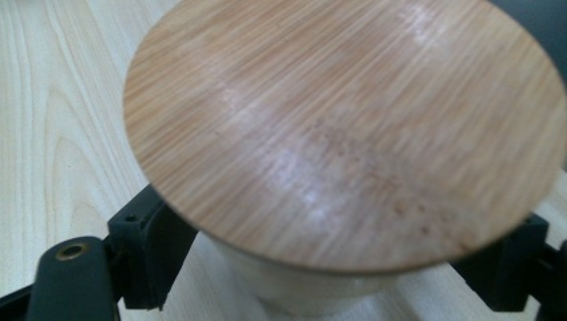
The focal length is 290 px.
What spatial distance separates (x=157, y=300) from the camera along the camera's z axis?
0.065 m

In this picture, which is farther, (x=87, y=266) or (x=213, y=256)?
(x=213, y=256)

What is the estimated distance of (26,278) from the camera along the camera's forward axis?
111mm

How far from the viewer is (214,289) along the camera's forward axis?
0.353 feet

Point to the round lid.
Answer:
[347, 126]

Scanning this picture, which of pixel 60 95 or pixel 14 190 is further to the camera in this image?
pixel 60 95

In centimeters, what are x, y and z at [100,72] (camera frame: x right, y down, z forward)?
(-10.9, -5.2, 17.2)

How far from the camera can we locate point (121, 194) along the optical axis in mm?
129

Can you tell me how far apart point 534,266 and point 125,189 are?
142 mm

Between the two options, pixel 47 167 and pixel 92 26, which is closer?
pixel 47 167

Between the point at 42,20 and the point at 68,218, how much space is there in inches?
6.49

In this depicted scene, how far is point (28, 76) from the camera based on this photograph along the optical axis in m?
0.172

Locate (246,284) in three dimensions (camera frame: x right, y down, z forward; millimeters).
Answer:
(-13, 46, 108)

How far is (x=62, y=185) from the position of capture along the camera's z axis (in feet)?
0.433

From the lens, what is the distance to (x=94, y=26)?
198 mm

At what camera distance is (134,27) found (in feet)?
0.644

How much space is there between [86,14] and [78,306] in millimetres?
231
